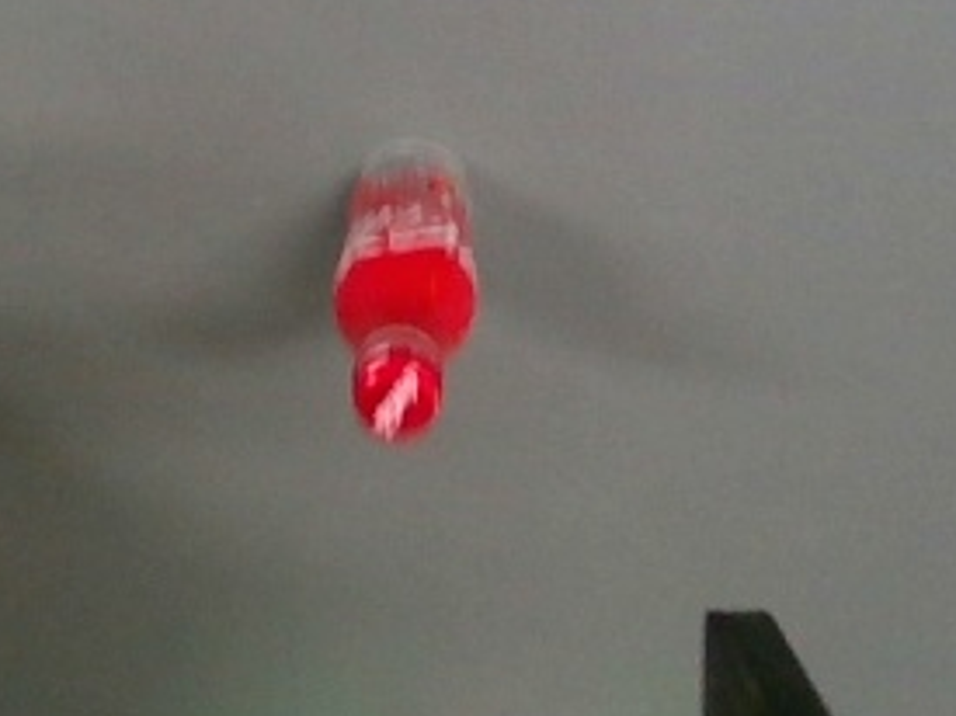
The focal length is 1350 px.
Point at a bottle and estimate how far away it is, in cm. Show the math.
Pixel: (404, 297)
Endpoints: (335, 291), (474, 291)
Span in the image = 474 − 335 = 139 px
Real span ≈ 4.8 cm
Distance from the camera = focal length × real span / span in the image = 1350 × 4.8 / 139 = 46.6 cm
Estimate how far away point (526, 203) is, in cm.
58.1
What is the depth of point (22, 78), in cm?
57.4
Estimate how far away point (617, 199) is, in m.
0.579
